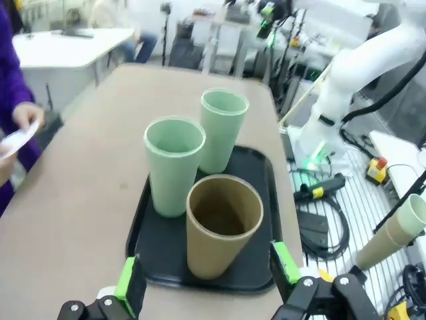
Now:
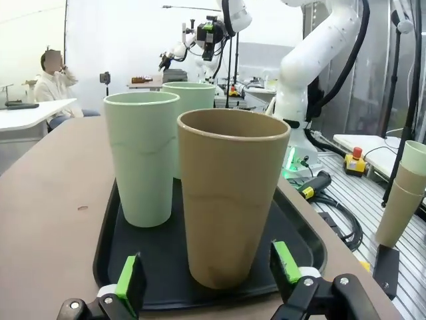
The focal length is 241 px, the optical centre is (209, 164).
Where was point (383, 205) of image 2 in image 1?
[374, 231]
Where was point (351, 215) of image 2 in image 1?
[346, 226]
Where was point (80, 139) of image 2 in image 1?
[128, 99]
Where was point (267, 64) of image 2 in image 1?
[335, 25]
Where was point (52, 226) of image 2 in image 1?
[99, 200]
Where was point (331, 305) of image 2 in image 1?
on the gripper
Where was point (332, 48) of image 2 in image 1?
[389, 65]
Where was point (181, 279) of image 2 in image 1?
[179, 265]
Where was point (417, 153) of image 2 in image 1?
[411, 213]
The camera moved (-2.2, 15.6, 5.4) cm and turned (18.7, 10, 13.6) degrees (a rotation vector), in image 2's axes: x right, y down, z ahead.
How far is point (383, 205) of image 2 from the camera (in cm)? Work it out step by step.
Match in image 1: (374, 231)
Lens distortion: too large to triangulate
Depth by eye ≈ 48.3 cm
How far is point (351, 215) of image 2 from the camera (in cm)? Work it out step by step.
Match in image 1: (346, 226)
Lens distortion: too large to triangulate
Depth by eye ≈ 53.9 cm
